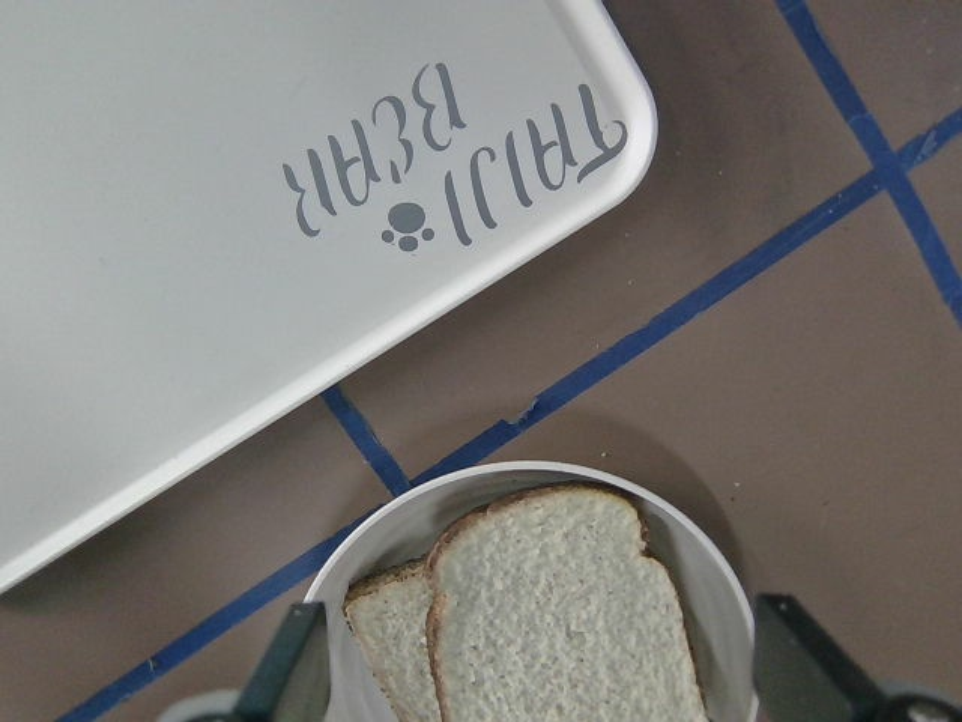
The up/down move of the end effector in its own frame that lines it up with the bread at pixel (556, 624) is 6.0cm down.
The side of the gripper that the bread at pixel (556, 624) is on is the right.
